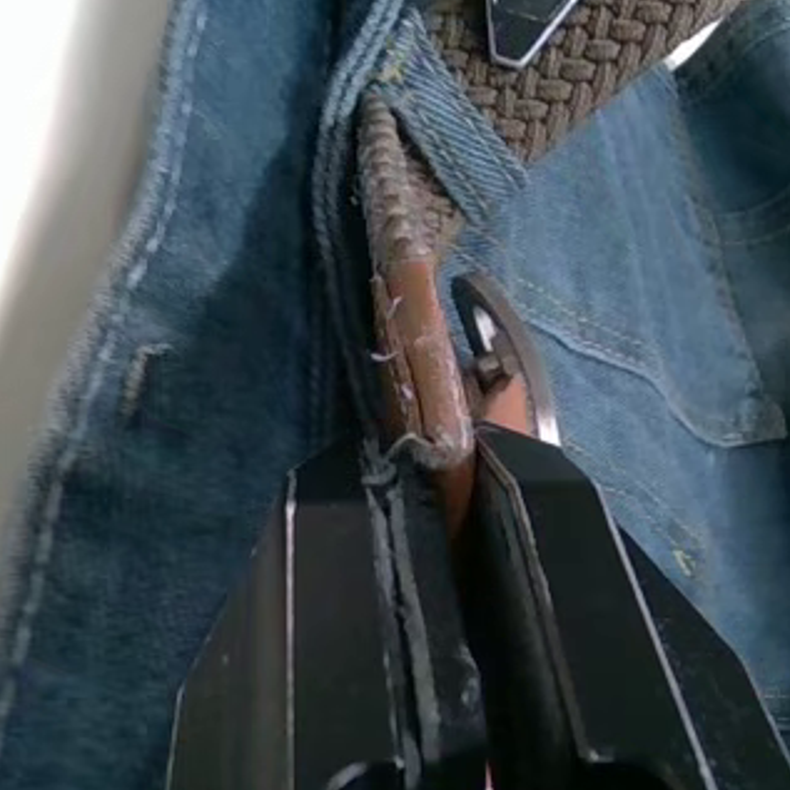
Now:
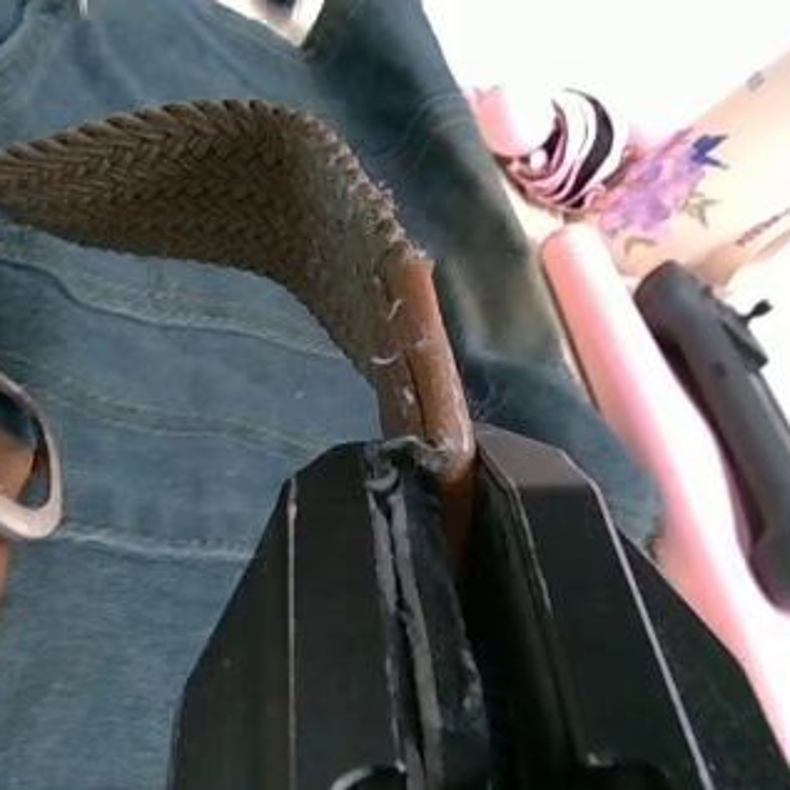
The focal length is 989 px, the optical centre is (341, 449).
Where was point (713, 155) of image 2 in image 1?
out of view
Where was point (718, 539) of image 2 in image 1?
out of view
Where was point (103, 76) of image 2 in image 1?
hidden
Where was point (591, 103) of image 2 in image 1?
out of view
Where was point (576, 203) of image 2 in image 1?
out of view
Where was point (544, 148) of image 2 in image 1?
out of view
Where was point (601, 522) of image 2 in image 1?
on the gripper
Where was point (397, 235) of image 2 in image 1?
on the gripper
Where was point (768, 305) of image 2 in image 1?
out of view
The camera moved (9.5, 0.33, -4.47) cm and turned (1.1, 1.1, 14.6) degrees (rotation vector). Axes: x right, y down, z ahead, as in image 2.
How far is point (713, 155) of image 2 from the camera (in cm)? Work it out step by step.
In image 1: out of view, so can't triangulate
Depth: about 57.7 cm
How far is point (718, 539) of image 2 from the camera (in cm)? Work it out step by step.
In image 1: out of view, so can't triangulate
Depth: about 46.9 cm
